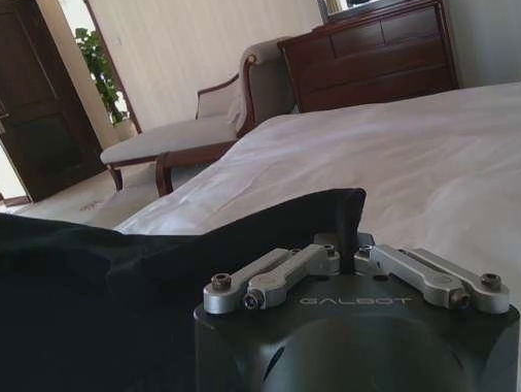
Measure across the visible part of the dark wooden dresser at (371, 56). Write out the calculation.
Actual size ≈ 111.2 cm
Opposite edges: (290, 73), (449, 41)
Size in pixels = √((449 - 290)² + (73 - 41)²) = 162 px
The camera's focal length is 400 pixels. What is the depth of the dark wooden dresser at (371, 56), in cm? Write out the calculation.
Distance from the camera = focal length · actual size / size in pixels = 400 · 111.2 / 162 = 274.6 cm
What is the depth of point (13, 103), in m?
4.037
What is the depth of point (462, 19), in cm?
285.0
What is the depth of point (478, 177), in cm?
56.7
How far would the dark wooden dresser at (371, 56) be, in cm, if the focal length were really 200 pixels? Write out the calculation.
Distance from the camera = focal length · actual size / size in pixels = 200 · 111.2 / 162 = 137.3 cm
